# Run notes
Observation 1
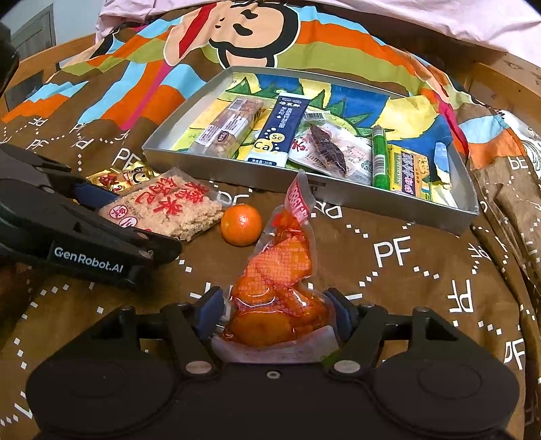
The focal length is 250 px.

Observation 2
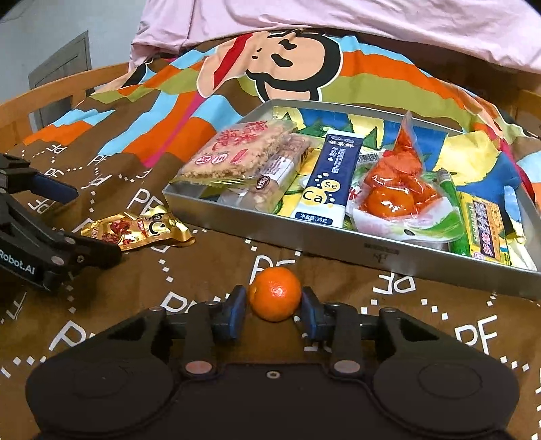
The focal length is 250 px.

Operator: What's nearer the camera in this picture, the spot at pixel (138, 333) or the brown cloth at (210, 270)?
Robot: The spot at pixel (138, 333).
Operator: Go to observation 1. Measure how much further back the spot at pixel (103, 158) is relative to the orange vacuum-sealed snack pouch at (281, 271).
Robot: 10.7 cm.
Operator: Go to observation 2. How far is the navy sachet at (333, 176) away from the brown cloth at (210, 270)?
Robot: 13.2 cm.
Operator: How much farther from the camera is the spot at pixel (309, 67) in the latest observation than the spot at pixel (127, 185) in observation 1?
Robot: 18.4 cm.
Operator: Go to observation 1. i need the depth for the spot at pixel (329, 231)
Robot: 20.6 cm.
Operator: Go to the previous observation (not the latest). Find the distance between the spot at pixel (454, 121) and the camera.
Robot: 33.1 cm.
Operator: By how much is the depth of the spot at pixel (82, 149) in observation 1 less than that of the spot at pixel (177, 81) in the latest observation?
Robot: 17.4 cm.
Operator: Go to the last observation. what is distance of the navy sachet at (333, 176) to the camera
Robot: 21.7 cm.
